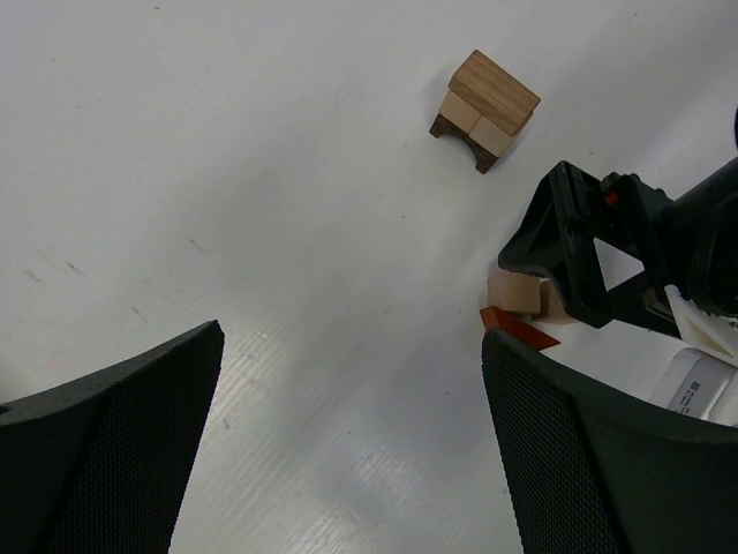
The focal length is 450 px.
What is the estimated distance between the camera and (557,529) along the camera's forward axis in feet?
0.292

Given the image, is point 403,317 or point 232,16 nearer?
point 403,317

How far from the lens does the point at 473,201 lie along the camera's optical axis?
376 millimetres

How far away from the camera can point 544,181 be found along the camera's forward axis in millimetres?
266

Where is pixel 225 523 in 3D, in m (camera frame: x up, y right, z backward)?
(-0.167, -0.097, -0.306)

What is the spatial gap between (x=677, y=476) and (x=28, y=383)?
14.68 inches

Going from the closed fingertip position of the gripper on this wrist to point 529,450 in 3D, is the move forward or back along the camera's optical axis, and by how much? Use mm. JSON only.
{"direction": "back", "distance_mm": 45}

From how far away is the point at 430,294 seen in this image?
0.356m

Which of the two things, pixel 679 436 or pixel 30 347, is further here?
pixel 30 347

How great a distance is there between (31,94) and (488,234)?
375mm

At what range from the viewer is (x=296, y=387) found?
32.9 cm

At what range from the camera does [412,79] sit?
0.390 m

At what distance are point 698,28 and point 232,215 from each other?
48.4 cm

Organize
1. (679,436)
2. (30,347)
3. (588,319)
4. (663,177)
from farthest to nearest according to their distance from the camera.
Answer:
(663,177) → (30,347) → (588,319) → (679,436)

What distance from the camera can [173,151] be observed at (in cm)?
35.0

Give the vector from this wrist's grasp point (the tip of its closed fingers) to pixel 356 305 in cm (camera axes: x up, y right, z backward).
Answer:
(-0.2, -0.2, -19.7)

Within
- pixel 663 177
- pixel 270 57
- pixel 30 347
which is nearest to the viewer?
pixel 30 347

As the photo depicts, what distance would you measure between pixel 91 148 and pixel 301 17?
0.204 metres

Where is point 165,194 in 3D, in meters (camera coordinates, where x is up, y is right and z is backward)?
(0.065, -0.154, -0.343)

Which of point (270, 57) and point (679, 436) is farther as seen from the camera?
point (270, 57)

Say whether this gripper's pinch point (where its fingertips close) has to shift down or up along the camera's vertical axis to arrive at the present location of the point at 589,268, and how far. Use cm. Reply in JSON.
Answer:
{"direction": "up", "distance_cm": 2.3}

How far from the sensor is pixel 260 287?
13.35 inches

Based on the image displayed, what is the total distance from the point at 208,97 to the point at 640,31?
1.347ft

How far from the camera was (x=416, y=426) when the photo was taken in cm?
33.6

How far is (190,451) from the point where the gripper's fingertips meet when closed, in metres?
0.058

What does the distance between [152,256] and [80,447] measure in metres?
0.281

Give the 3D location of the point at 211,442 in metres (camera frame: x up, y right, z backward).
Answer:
(-0.114, -0.109, -0.314)
